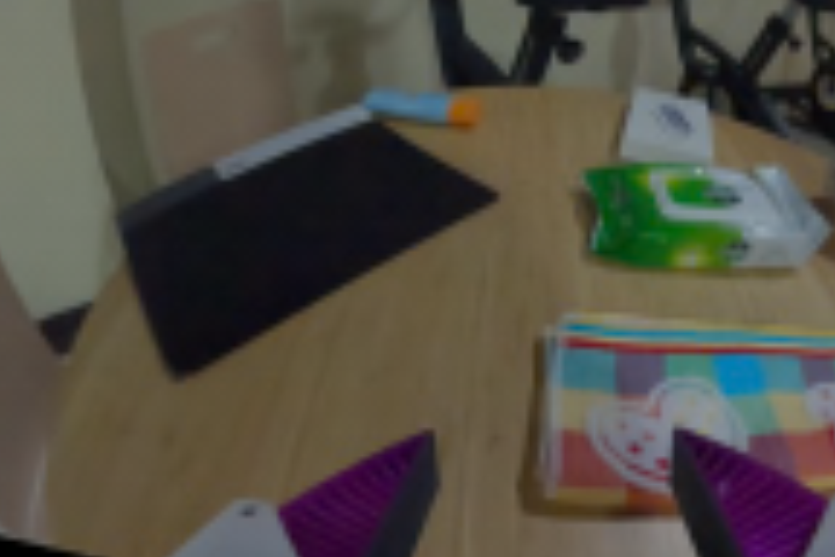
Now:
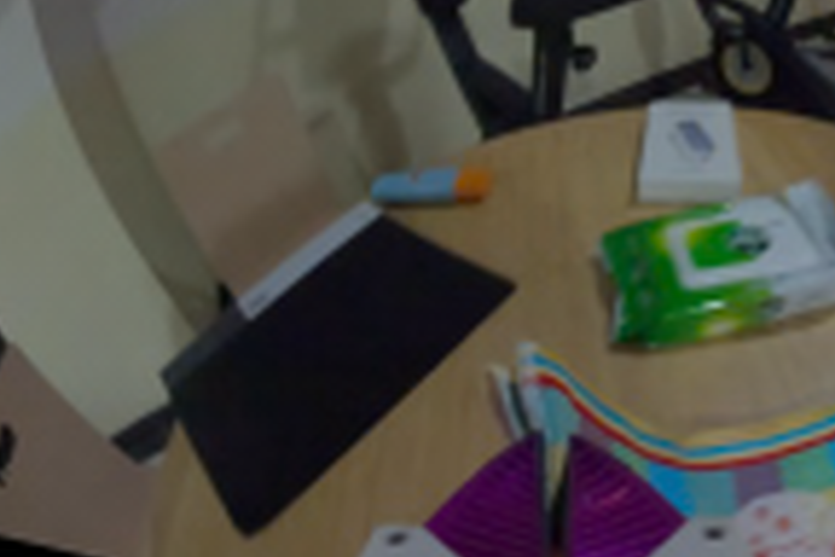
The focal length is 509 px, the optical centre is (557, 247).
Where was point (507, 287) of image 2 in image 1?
[491, 195]
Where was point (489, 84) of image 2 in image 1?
[469, 60]
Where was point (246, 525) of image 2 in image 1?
[179, 366]
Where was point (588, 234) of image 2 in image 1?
[570, 171]
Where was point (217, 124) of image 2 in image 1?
[208, 28]
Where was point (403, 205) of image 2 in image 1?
[394, 117]
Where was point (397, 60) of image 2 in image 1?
[382, 23]
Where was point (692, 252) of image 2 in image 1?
[671, 192]
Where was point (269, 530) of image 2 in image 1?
[205, 374]
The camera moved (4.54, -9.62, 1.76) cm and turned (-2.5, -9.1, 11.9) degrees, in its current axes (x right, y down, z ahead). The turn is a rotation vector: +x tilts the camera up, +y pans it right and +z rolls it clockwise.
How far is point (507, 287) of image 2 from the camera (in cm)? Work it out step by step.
Match in image 1: (491, 195)
Lens distortion: small
Without the rotation = (491, 195) rotated by (2.5, 9.1, -11.9) degrees = (560, 180)
Shift in y = 180 - 287 = -107 px
Pixels from centre = 180 - 247 = -67 px
Depth = (focal length · move down - pixels from centre · move ahead) / shift = (509 · (-9.62) - (-67) · 1.76) / (-107) = (-4896.58 - (-117.92)) / (-107) = -4778.66 / (-107) = 44.7 cm
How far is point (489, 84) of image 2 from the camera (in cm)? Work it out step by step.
Match in image 1: (469, 60)
Lens distortion: too large to triangulate
Depth by eye ≈ 134.9 cm
